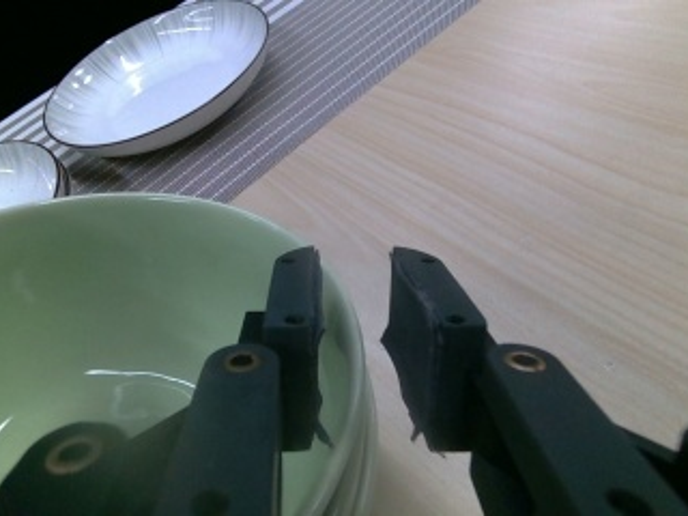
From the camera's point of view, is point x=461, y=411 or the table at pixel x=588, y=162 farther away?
the table at pixel x=588, y=162
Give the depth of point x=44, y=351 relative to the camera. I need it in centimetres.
17.0 centimeters
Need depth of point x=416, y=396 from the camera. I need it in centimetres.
8.3 centimeters
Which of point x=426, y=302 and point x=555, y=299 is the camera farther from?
point x=555, y=299
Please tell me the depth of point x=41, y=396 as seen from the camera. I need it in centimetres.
17.1 centimeters
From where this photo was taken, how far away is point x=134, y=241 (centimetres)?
16.9 centimeters
